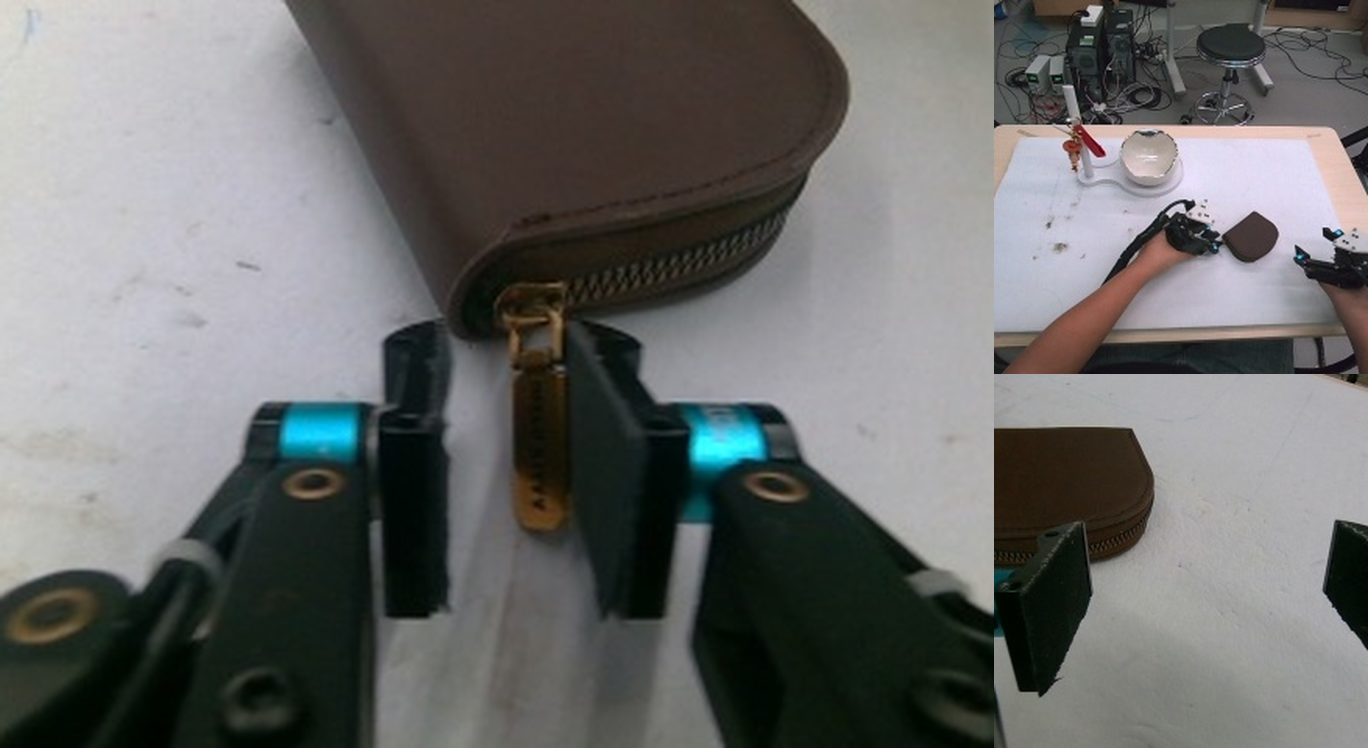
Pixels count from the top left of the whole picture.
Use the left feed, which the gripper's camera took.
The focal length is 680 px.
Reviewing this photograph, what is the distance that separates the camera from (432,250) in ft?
0.361

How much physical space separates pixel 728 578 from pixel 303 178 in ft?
0.366

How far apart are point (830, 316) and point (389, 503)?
0.315 ft

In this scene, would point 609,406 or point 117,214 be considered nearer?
point 609,406

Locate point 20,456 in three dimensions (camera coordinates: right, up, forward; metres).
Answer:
(-0.078, -0.013, 0.104)

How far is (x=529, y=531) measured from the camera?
0.346 ft

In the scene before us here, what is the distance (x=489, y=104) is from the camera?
112 mm

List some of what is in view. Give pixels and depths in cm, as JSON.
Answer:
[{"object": "brown pouch", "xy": [597, 131], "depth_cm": 11.1}]

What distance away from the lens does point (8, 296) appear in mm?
118

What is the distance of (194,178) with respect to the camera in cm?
13.6

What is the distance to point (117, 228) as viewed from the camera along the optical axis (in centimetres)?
12.8

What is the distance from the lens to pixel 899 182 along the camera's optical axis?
15.0cm

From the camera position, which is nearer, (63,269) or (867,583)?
(867,583)

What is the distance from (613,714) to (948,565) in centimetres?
5.8

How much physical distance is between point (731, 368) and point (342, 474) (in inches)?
3.11

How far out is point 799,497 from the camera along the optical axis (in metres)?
0.070

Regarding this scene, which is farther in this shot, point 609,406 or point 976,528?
point 976,528

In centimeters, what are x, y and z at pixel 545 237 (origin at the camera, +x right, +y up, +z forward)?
(0.7, 2.0, 10.2)
